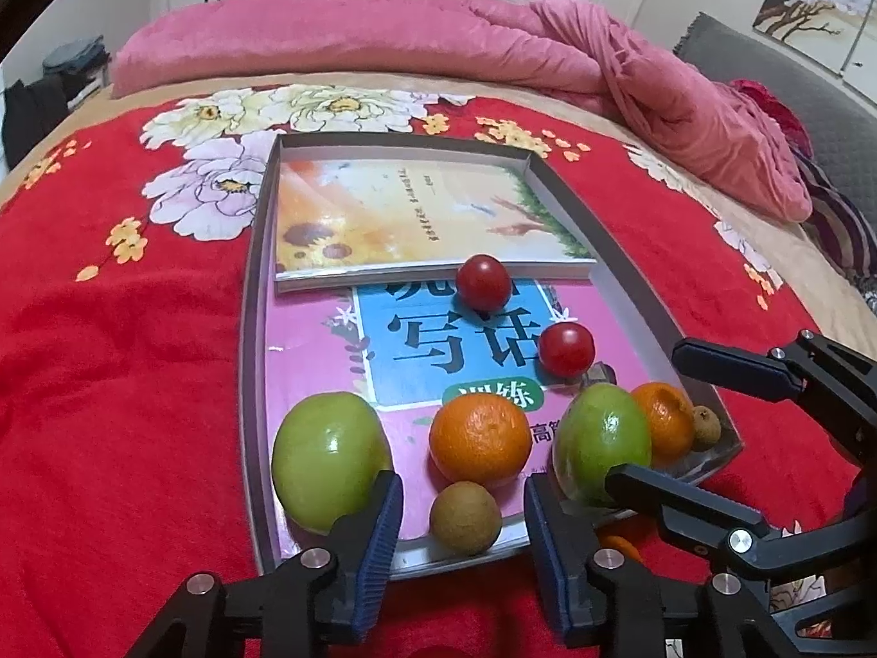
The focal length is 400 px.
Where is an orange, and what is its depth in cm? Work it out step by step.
Location: (480, 438)
Opposite edges: (429, 432), (531, 445)
Size in pixels = √((531 − 429)² + (445 − 432)²) = 103 px
True size ≈ 3.8 cm
Distance from the camera = focal length × true size ÷ size in pixels = 400 × 3.8 ÷ 103 = 14.8 cm
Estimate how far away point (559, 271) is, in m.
0.249
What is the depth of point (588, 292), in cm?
25.5
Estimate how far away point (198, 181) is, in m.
0.215
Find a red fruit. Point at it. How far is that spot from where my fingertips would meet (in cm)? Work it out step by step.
Where the fingertips would meet: at (466, 484), depth ≈ 13.1 cm
Red fruit: at (483, 281), depth ≈ 19.8 cm
Forward = object depth − fingertip depth = 19.8 − 13.1 = 6.7 cm
Right of the fingertips ≈ 0.9 cm
Down from the fingertips ≈ -8.5 cm
Total distance = √(forward² + right² + down²) = √(6.7² + 0.9² + (-8.5)²) = 10.9 cm
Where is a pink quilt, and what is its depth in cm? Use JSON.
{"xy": [558, 46], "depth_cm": 54.2}
